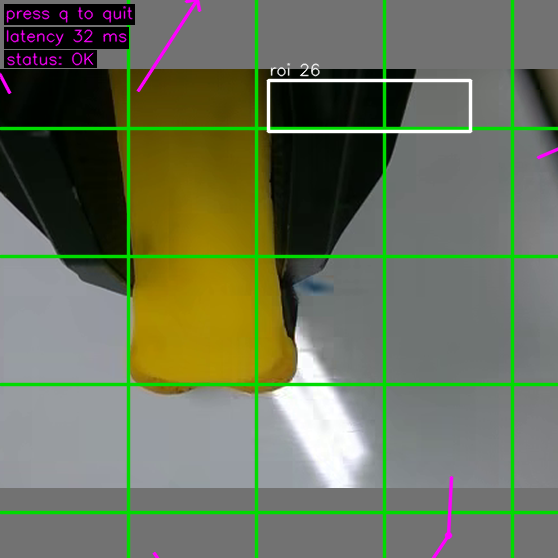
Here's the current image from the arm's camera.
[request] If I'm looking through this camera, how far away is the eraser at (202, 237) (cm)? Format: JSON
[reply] {"estimate_cm": 8.9}
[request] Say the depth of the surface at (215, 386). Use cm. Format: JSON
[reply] {"estimate_cm": 12.8}
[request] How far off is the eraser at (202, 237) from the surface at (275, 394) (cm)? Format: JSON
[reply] {"estimate_cm": 5.5}
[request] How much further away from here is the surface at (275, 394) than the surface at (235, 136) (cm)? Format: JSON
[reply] {"estimate_cm": 4.4}
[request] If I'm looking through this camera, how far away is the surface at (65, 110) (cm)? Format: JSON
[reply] {"estimate_cm": 6.4}
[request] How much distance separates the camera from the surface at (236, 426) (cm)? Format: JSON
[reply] {"estimate_cm": 12.9}
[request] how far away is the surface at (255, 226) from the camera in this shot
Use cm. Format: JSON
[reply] {"estimate_cm": 8.8}
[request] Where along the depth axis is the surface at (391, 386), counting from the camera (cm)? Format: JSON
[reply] {"estimate_cm": 12.5}
